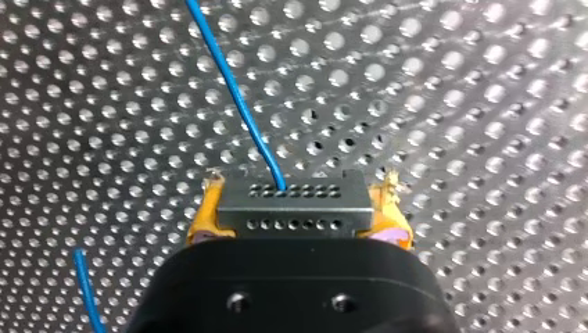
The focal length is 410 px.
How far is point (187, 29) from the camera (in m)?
0.248
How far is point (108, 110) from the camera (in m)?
0.288
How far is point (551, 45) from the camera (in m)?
0.201
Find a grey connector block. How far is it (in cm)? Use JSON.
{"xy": [323, 208], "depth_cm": 11.1}
